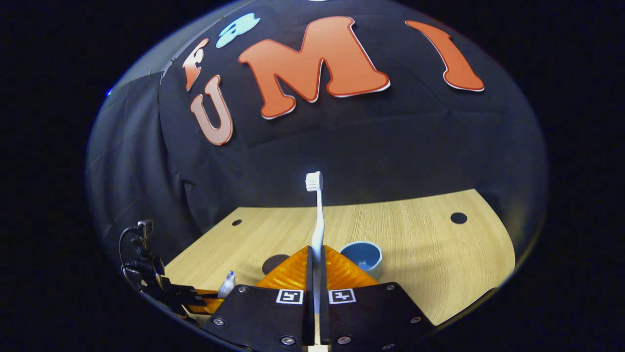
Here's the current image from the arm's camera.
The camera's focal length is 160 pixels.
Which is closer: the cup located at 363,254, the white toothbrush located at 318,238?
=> The white toothbrush.
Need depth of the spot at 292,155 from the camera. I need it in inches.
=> ~19.7 in.
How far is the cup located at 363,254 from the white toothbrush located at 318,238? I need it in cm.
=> ~18.3 cm.
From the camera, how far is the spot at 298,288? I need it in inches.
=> ~2.9 in.
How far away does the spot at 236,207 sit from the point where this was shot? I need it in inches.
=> ~33.1 in.
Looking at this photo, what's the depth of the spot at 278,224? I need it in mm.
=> ~546 mm.
